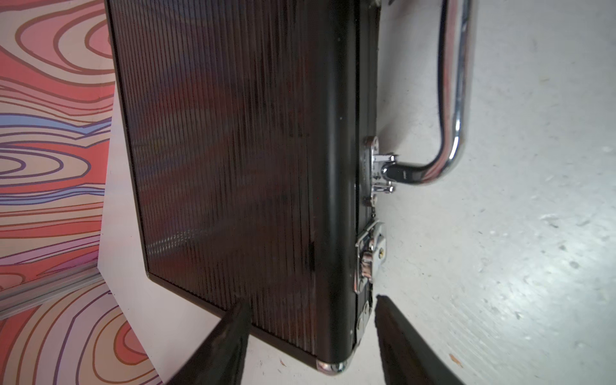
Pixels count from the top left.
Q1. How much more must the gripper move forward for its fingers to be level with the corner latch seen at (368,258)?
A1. Something like 1.5 cm.

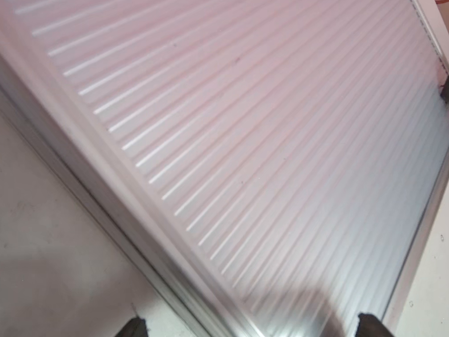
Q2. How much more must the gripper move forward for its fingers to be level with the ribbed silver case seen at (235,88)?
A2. Something like 3.6 cm.

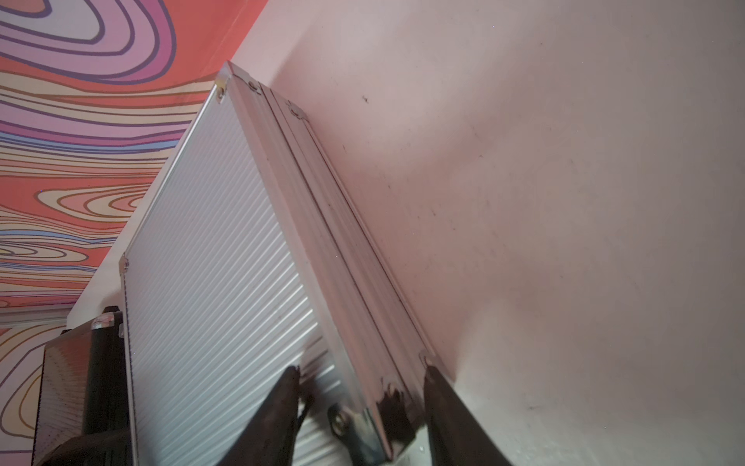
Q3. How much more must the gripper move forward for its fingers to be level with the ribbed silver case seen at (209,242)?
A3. Something like 6.9 cm.

